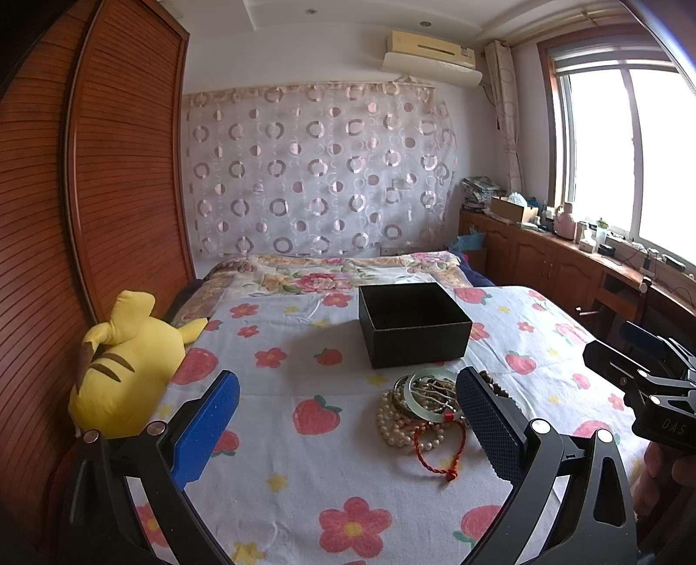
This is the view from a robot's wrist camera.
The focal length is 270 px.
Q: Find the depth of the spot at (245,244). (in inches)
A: 83.4
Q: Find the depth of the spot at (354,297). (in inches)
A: 19.6
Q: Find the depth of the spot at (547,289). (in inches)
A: 51.3
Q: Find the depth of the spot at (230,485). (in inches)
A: 6.8
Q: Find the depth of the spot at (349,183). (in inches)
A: 80.0
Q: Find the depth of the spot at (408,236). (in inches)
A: 88.8
